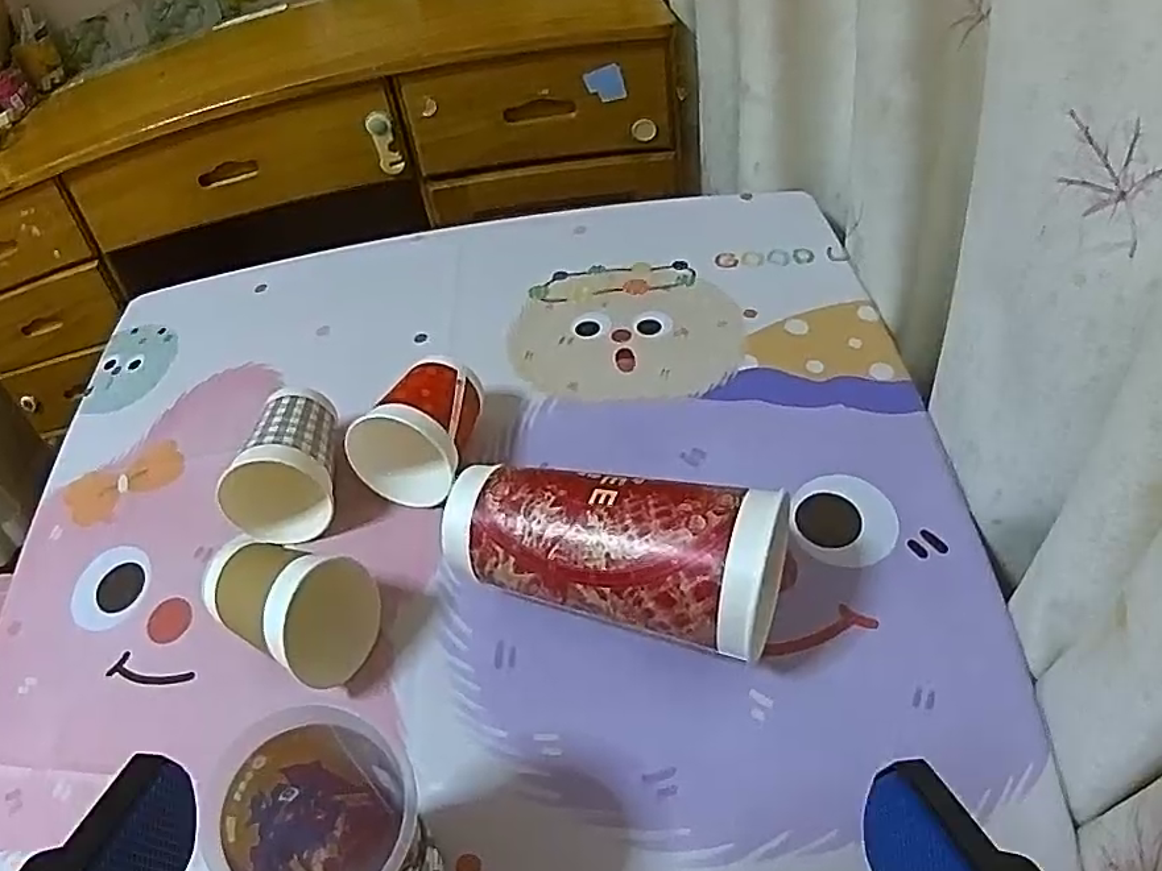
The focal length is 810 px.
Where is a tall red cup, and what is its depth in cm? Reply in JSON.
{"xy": [682, 563], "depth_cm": 39.2}
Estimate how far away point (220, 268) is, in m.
1.200
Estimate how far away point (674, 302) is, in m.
0.636
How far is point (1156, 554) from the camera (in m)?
0.274
